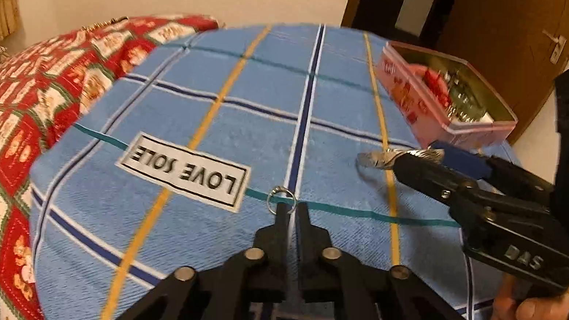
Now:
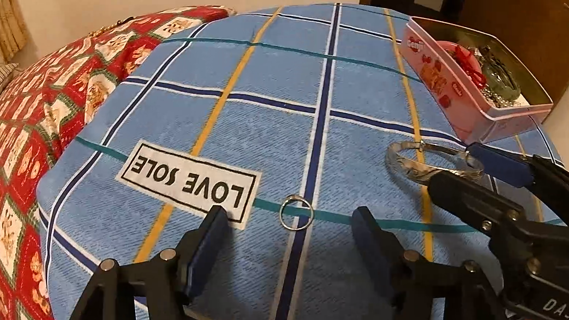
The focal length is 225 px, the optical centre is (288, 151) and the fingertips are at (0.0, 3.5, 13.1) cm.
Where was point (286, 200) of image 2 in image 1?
[272, 190]
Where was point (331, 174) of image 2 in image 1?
[311, 171]
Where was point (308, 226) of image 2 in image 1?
[292, 212]
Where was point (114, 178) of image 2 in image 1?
[114, 164]
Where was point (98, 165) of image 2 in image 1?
[98, 151]
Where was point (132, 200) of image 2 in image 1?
[132, 184]
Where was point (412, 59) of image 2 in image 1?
[385, 80]
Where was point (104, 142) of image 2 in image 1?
[104, 131]
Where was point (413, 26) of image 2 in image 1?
[388, 52]
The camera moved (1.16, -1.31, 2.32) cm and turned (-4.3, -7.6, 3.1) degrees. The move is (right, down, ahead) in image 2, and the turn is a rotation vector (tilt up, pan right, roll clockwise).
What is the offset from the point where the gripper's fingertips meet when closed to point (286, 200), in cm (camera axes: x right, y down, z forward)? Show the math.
In image 1: (272, 190)
Lens distortion: small
Corrected for the turn = (272, 190) rotated by (4.3, 7.6, -3.1) degrees = (304, 173)
Parallax in y = 173 - 200 = -27 px
Pixels from centre = 173 - 151 = 22 px
Depth = (focal length * move down - pixels from centre * move ahead) / parallax = (225 * (-1.31) - 22 * 2.32) / (-27) = (-294.75 - 51.04) / (-27) = -345.79 / (-27) = 12.8 cm
Right of the camera = (x - centre x) * depth / focal length = (286 - 288) * 12.8 / 225 = -0.1 cm
Down from the camera = (y - centre y) * depth / focal length = (200 - 151) * 12.8 / 225 = 2.8 cm
Offset = (right, down, depth) - fingertips = (-0.1, 2.8, 12.8) - (0.0, 3.5, 13.1) = (-0.1, -0.7, -0.3) cm
Between the fingers? yes
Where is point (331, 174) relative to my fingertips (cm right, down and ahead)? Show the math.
In image 1: (311, 171)
Lens distortion: small
Corrected for the turn = (311, 171) rotated by (4.3, 7.6, -3.1) degrees = (342, 152)
Parallax in y = 152 - 174 = -22 px
Pixels from centre = 152 - 151 = 1 px
Depth = (focal length * move down - pixels from centre * move ahead) / parallax = (225 * (-1.31) - 1 * 2.32) / (-22) = (-294.75 - 2.32) / (-22) = -297.07 / (-22) = 13.5 cm
Right of the camera = (x - centre x) * depth / focal length = (331 - 288) * 13.5 / 225 = 2.6 cm
Down from the camera = (y - centre y) * depth / focal length = (174 - 151) * 13.5 / 225 = 1.4 cm
Offset = (right, down, depth) - fingertips = (2.6, 1.4, 13.5) - (0.0, 3.5, 13.1) = (2.6, -2.1, 0.4) cm
Between the fingers? no
